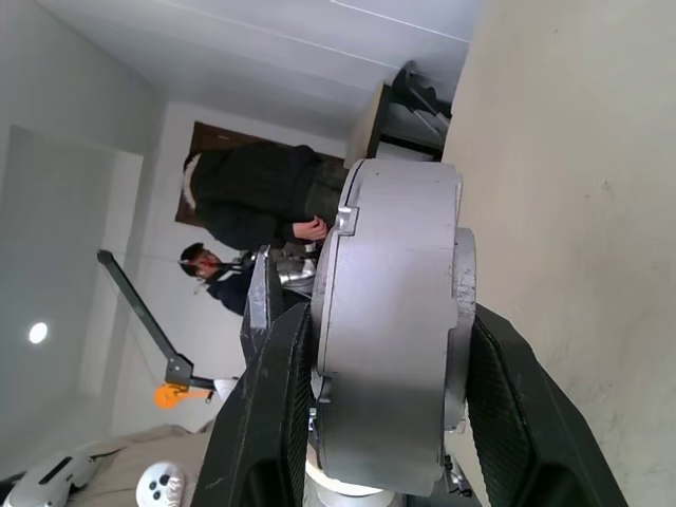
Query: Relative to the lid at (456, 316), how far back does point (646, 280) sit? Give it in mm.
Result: 151 mm.
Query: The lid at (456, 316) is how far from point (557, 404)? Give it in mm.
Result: 22 mm.
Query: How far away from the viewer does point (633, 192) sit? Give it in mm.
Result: 259 mm.
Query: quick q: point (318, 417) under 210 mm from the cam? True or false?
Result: True.
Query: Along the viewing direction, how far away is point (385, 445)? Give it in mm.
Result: 85 mm.
